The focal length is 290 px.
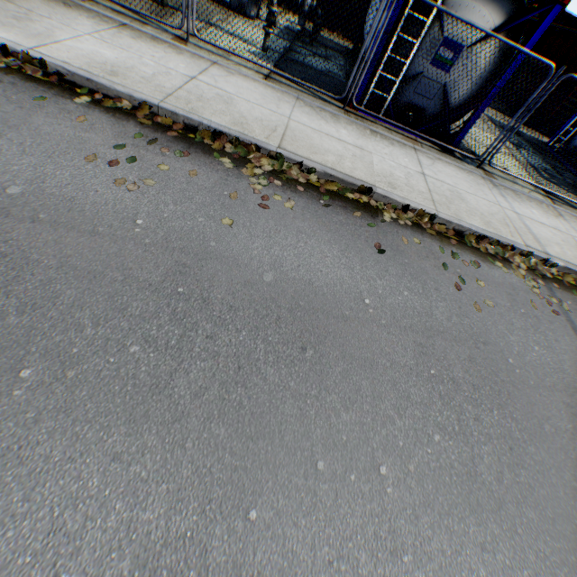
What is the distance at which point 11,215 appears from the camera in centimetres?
262

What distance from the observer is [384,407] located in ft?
8.57

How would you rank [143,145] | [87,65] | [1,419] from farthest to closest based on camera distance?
[87,65]
[143,145]
[1,419]

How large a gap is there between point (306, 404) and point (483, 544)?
165 cm

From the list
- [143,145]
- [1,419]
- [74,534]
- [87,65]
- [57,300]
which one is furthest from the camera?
[87,65]

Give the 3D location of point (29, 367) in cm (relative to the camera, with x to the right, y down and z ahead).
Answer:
(-176, 54, 196)

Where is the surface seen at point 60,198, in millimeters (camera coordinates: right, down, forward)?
(-2302, -907, 2918)

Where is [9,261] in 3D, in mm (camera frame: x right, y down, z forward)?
(-2288, -225, 2365)

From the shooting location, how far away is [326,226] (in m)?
4.07

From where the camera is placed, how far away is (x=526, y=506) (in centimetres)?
245

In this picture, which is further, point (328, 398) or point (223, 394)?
point (328, 398)

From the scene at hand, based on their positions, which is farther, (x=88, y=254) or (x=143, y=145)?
(x=143, y=145)

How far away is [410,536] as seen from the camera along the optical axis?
6.72 ft

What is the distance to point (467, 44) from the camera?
5.75 meters

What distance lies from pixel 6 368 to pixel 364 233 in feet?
13.3

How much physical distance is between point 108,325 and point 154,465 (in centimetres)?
112

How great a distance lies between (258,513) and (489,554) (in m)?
1.79

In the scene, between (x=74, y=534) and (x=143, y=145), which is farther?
(x=143, y=145)

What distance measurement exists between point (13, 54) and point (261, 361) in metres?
5.59

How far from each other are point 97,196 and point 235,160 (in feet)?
6.68

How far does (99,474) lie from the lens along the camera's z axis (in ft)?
5.71

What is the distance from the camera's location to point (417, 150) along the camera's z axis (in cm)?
679

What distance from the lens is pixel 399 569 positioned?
1913mm
